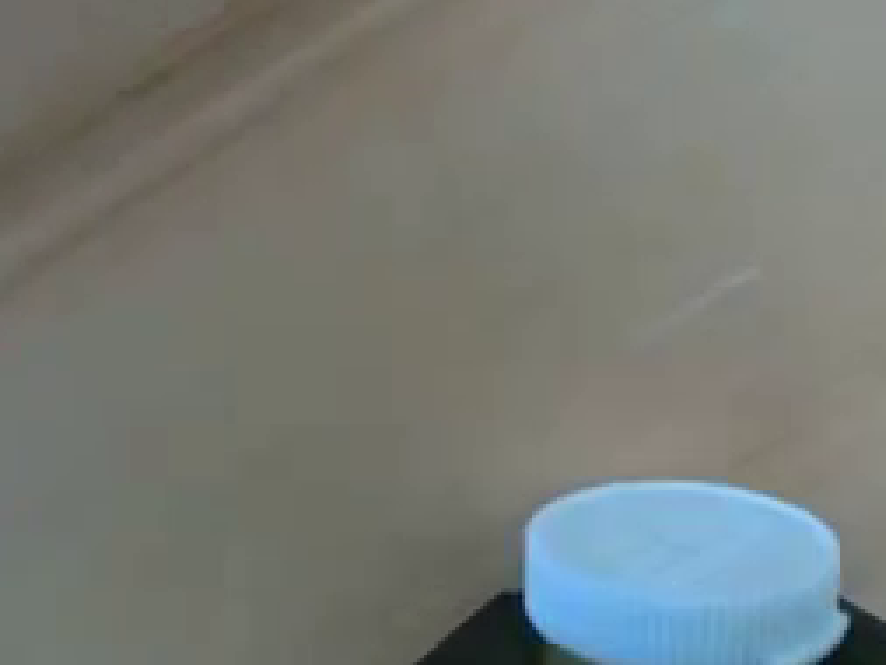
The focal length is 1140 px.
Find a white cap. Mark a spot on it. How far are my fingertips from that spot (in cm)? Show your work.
Where the fingertips would meet: at (675, 642), depth ≈ 11.0 cm
White cap: at (681, 579), depth ≈ 9.1 cm
Forward = object depth - fingertip depth = 9.1 - 11.0 = -1.9 cm
Right of the fingertips ≈ -0.1 cm
Down from the fingertips ≈ -0.8 cm
Straight-line distance = √(forward² + right² + down²) = √((-1.9)² + (-0.1)² + (-0.8)²) = 2.1 cm
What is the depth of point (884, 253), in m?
0.107
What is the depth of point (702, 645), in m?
0.089
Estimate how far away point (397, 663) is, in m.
0.105
